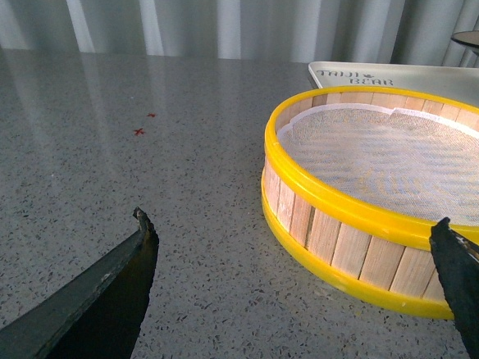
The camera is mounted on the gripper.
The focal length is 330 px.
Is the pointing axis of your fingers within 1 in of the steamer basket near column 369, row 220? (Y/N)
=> N
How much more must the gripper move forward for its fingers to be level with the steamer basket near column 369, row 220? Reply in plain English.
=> 2 in more.
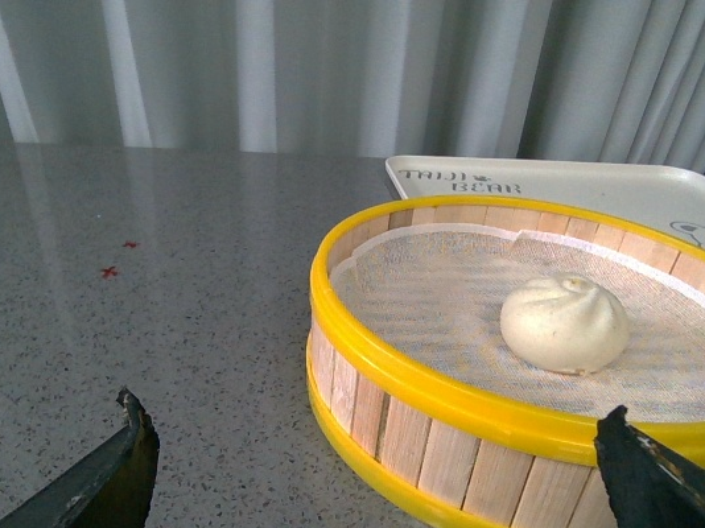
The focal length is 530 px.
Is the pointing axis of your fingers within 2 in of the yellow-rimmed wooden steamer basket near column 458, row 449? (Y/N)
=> N
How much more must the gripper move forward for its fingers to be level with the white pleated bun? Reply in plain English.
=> 5 in more.
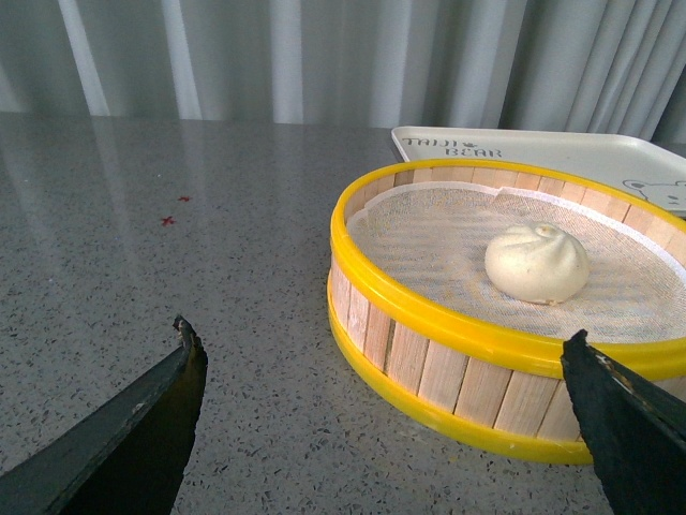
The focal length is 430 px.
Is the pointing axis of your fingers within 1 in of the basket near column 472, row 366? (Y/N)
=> N
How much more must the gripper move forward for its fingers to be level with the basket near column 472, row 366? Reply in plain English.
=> 2 in more.
